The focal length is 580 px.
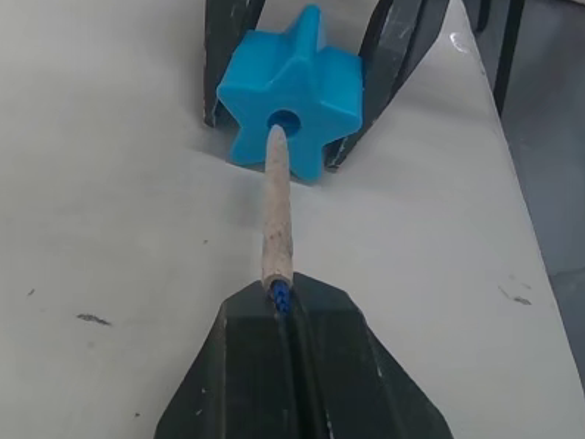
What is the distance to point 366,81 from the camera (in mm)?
146

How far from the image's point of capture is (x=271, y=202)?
0.11m

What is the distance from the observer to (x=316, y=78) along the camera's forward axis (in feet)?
0.43

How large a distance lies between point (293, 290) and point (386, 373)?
2.0 cm

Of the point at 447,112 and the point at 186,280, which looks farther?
the point at 447,112

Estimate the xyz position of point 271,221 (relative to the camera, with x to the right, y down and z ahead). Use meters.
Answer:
(-0.004, 0.000, 0.104)

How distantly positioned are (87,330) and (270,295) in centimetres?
4.0

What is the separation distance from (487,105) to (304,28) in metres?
0.09

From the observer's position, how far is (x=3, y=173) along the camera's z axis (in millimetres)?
123

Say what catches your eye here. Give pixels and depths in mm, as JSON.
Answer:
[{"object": "cyan block", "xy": [289, 112], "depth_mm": 137}]

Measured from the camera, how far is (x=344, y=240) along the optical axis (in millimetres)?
139

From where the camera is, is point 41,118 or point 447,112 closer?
point 41,118

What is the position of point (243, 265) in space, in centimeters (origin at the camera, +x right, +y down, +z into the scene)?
(-1.1, 1.0, 12.5)

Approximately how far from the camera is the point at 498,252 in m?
0.15

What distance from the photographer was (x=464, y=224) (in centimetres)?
15.7

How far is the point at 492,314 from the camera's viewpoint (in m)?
0.14

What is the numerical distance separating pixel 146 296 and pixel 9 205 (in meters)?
0.04
